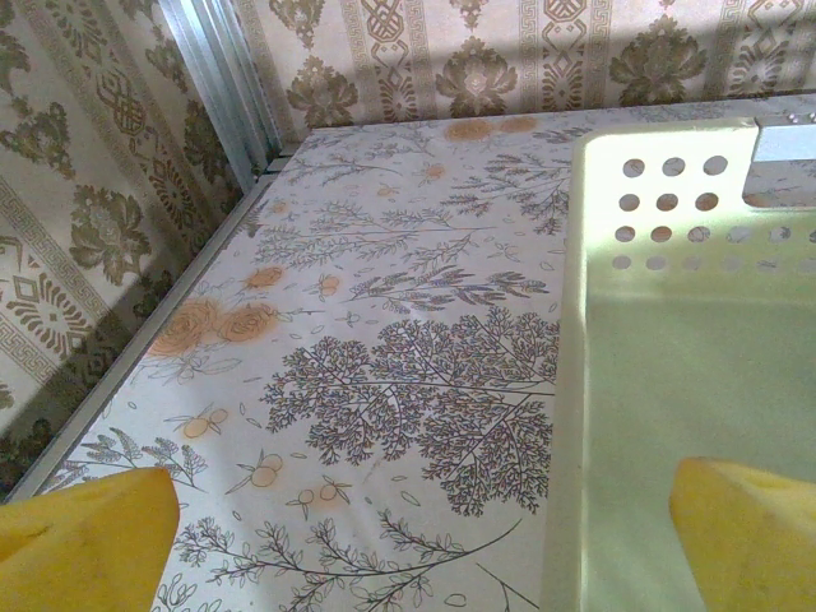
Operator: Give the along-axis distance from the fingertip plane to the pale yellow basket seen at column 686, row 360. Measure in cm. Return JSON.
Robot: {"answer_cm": 10.9}
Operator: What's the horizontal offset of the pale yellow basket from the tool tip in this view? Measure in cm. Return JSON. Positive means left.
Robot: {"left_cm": -11.4}
